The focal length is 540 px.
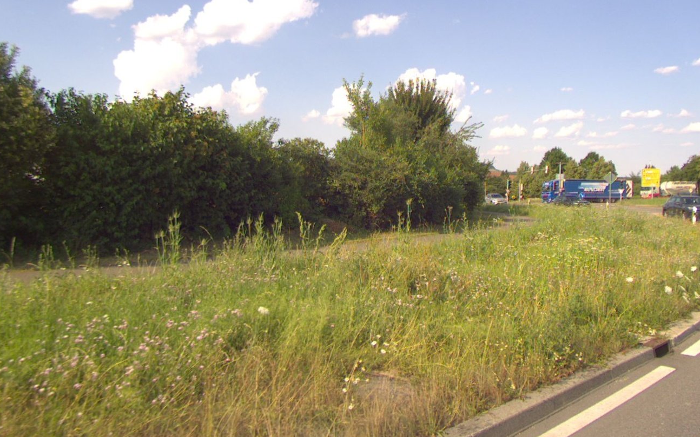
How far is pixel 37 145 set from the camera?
349 inches

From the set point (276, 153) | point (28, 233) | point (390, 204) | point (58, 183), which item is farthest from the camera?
point (390, 204)

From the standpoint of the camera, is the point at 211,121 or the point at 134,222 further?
the point at 211,121

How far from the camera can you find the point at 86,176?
382 inches

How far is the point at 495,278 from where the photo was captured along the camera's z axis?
22.8ft

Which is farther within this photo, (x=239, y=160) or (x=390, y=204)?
(x=390, y=204)

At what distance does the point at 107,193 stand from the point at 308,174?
800cm

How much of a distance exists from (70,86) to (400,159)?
33.6 ft

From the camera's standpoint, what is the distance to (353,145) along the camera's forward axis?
1702 cm

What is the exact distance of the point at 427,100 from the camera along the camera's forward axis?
120 feet

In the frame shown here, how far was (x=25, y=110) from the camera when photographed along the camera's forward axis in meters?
8.76

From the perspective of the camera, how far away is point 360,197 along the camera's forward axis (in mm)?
16826

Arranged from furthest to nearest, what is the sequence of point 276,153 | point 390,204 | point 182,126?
point 390,204
point 276,153
point 182,126

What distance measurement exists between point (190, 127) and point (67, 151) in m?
2.82

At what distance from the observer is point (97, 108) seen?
984 cm

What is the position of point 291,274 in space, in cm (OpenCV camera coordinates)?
(-73, 67, 677)

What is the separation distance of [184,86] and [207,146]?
187 centimetres

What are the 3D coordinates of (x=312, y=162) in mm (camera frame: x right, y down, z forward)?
(-1183, -1703, 16892)

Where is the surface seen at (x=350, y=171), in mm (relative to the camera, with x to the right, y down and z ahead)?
(25, -1410, 16556)

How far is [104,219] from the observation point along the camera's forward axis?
1049 cm

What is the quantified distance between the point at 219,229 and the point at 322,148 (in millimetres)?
4881

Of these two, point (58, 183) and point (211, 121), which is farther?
point (211, 121)

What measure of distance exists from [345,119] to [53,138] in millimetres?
15833
